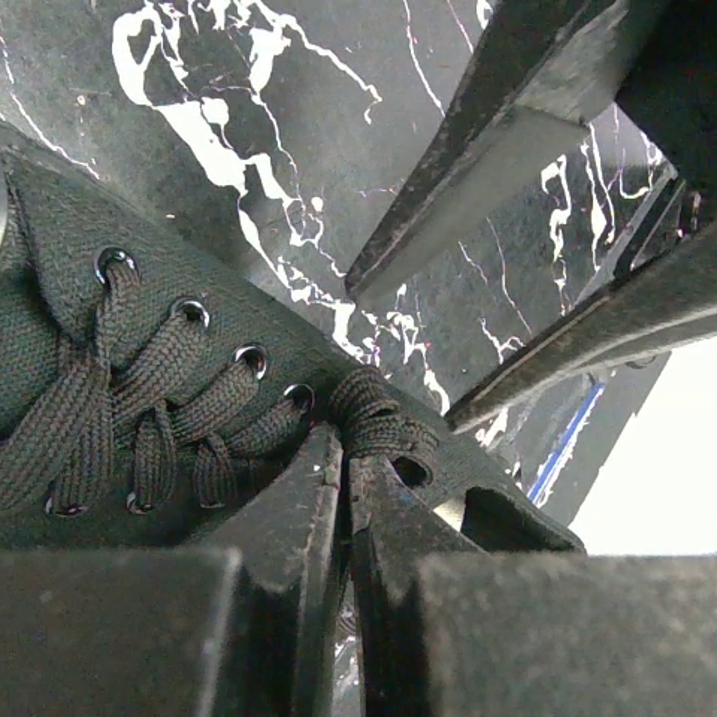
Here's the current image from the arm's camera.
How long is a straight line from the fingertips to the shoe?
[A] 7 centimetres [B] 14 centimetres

[A] 7 centimetres

